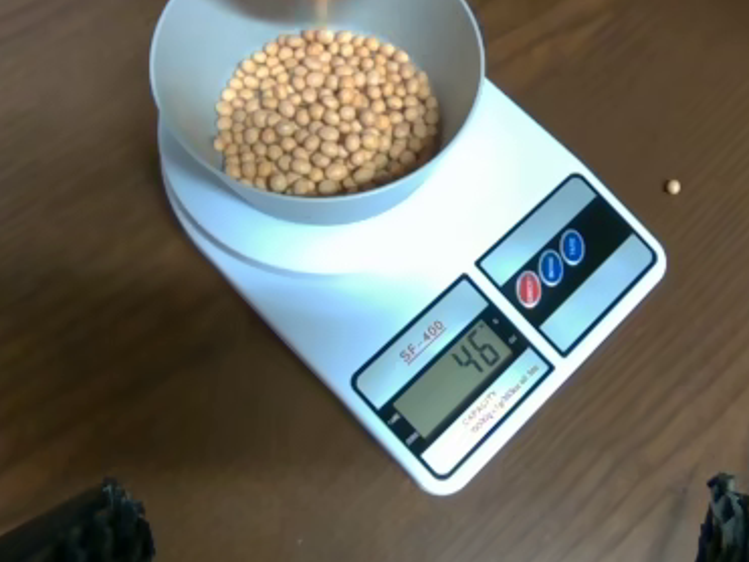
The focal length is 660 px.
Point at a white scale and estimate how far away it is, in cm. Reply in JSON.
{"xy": [445, 304], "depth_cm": 27.6}
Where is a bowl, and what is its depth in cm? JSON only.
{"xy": [229, 13], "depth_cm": 26.3}
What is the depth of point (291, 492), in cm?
26.7
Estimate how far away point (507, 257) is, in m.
0.286
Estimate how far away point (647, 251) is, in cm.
29.8
